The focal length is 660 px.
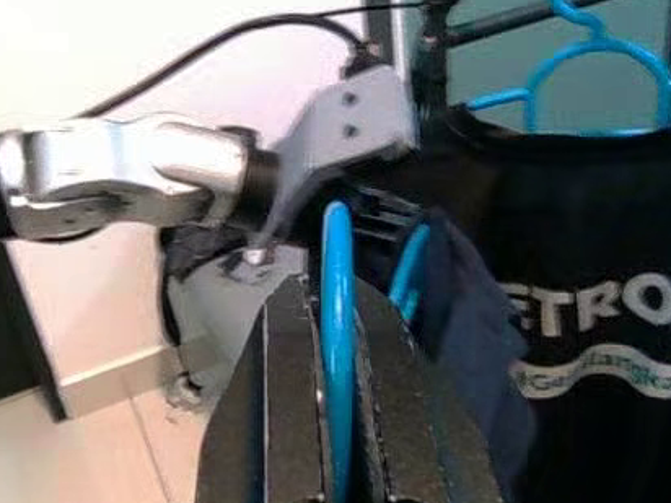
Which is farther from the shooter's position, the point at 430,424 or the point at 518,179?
the point at 518,179

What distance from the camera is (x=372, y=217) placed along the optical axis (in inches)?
11.90

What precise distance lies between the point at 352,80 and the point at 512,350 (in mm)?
141

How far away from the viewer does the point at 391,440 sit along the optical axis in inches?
2.83

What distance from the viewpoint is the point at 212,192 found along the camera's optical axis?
12.38 inches

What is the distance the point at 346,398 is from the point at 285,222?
244mm

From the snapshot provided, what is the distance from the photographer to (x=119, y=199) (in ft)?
1.012

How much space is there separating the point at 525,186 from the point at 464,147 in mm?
41

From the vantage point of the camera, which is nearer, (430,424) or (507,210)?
(430,424)

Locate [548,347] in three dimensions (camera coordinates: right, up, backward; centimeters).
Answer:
(13.2, -5.9, -43.1)

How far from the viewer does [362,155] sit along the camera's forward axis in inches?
11.06

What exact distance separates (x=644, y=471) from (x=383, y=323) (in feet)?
1.421

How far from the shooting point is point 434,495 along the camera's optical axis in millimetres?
68

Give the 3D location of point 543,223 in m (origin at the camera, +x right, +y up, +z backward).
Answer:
(0.121, 0.017, -0.399)

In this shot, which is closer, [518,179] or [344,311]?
[344,311]

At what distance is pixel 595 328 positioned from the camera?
41.8cm

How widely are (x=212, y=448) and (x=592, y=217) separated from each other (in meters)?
0.357

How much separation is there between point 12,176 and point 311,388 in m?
0.262

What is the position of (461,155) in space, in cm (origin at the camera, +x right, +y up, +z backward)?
(7.4, 5.8, -39.6)

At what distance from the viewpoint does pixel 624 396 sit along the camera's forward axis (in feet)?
1.427

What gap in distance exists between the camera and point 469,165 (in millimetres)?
396
